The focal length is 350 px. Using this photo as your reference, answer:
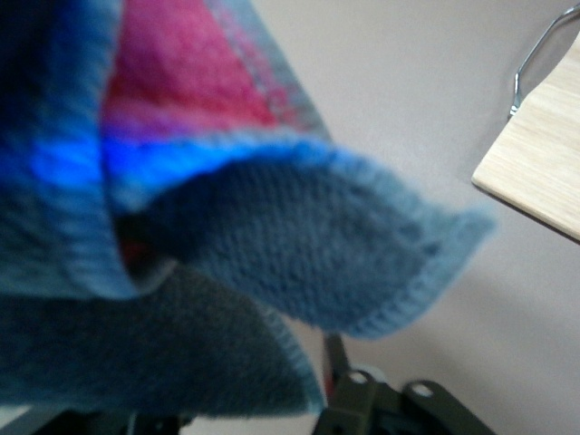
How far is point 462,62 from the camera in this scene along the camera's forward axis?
0.31 meters

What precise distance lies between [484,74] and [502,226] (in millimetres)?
134

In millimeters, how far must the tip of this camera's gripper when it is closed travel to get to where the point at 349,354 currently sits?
183

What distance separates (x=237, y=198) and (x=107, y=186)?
0.03 m

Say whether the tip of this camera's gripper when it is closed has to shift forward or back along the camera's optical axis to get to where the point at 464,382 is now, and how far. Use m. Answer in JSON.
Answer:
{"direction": "forward", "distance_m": 0.119}

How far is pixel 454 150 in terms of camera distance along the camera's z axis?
30.8 cm

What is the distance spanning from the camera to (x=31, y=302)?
0.249ft

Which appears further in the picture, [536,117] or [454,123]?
[454,123]

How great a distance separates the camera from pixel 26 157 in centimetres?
6.6

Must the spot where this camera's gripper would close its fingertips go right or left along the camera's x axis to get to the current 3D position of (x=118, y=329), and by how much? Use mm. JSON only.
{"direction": "left", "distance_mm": 33}

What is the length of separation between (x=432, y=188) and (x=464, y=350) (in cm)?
13.8

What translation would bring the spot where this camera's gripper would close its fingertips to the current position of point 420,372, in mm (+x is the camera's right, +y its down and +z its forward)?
(120, 71, 133)

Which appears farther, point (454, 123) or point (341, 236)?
point (454, 123)

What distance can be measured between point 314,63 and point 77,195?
35.2 centimetres

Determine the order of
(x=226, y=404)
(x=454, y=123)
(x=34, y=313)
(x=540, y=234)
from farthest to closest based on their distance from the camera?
(x=454, y=123) > (x=540, y=234) > (x=226, y=404) > (x=34, y=313)

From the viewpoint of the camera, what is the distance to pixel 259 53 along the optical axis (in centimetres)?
9.7

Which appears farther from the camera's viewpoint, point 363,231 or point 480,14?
point 480,14

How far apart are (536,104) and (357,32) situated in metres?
0.18

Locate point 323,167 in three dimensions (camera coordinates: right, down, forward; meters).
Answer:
(0.007, -0.012, 0.079)

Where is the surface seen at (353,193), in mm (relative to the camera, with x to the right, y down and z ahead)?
(14, -6, 80)

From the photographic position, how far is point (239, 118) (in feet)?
0.29

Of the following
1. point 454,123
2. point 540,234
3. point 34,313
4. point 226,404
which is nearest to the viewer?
point 34,313

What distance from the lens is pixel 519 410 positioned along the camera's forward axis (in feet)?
0.87

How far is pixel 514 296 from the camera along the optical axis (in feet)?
0.91

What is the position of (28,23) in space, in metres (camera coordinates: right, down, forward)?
(-0.050, -0.037, 0.066)

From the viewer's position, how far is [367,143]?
34.0 cm

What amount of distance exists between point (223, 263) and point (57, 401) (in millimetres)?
50
